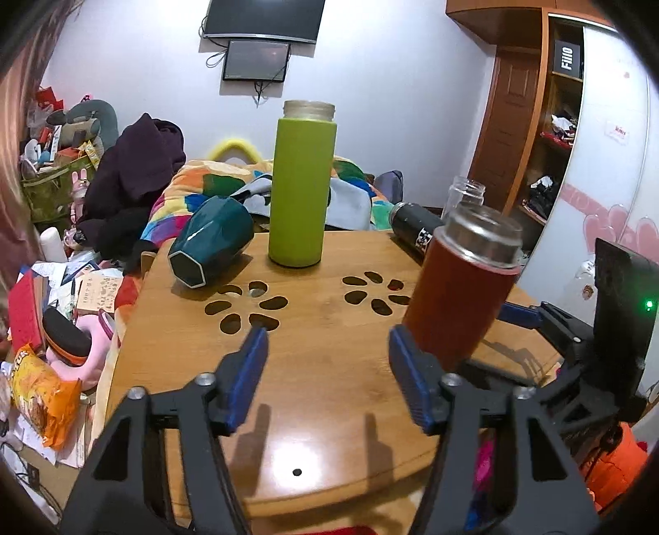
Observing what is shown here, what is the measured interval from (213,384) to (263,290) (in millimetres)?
189

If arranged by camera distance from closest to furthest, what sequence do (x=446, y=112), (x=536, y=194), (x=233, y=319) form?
(x=233, y=319)
(x=536, y=194)
(x=446, y=112)

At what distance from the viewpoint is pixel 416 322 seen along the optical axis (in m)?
0.155

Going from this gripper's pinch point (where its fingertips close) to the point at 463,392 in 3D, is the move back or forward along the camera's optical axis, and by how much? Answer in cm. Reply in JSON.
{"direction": "back", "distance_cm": 6.3}

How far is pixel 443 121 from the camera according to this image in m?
1.863

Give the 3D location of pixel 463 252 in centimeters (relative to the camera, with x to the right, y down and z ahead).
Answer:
(6.9, -0.7, 11.7)

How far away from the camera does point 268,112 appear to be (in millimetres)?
1447

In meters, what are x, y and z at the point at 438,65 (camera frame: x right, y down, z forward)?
(0.929, -1.714, 1.510)

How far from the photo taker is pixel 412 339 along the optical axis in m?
0.102

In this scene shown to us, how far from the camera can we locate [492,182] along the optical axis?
196.7 cm

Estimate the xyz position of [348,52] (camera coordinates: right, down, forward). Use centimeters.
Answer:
(12.9, -150.2, 131.4)

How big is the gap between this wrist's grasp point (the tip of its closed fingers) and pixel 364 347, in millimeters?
83

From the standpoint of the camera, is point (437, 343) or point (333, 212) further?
point (333, 212)

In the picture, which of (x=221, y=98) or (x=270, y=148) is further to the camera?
(x=270, y=148)

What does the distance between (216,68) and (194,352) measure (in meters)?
1.758

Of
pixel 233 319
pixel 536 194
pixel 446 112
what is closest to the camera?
pixel 233 319

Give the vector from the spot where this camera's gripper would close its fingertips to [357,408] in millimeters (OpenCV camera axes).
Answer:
(19, 62, 21)

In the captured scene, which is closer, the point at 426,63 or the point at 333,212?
the point at 333,212

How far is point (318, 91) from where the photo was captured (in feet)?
4.774

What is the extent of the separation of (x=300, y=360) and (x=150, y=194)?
2.610 feet

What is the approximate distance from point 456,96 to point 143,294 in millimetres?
2591

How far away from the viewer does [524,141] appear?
1.531 m

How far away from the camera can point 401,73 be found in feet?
4.924

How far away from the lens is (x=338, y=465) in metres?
0.114

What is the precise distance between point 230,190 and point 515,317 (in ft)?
2.582

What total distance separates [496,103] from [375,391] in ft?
9.017

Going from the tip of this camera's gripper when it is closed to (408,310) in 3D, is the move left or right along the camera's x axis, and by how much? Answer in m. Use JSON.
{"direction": "right", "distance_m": 0.054}
